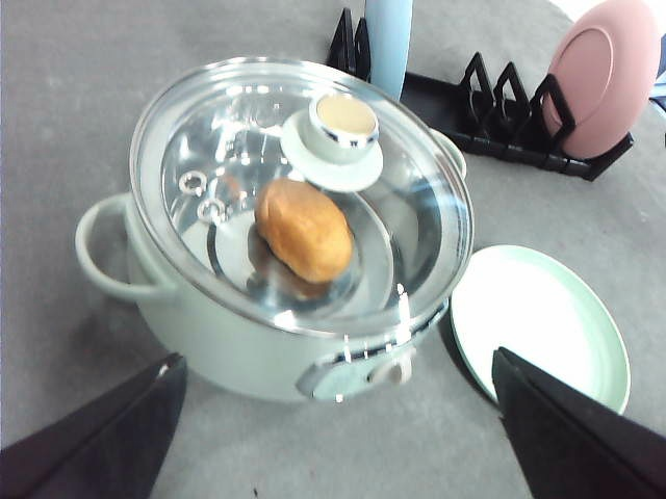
camera-to-potato at (x=304, y=230) distance ... 359 mm
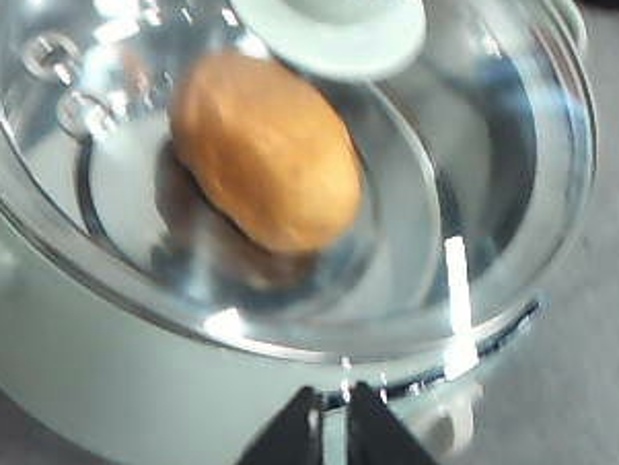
camera-to-steamer at (x=136, y=375) distance ... 294 mm
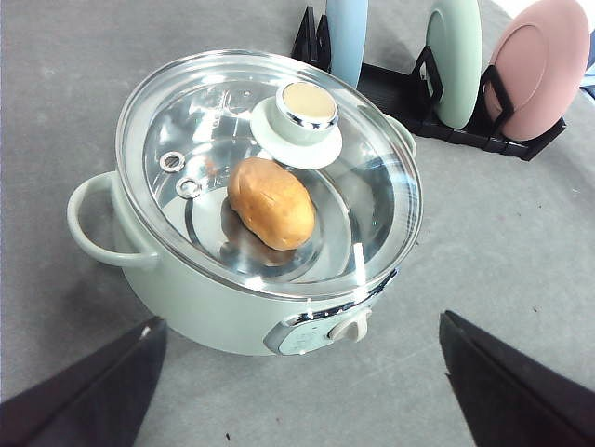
camera-to-brown-orange potato at (x=271, y=201) distance ... 358 mm
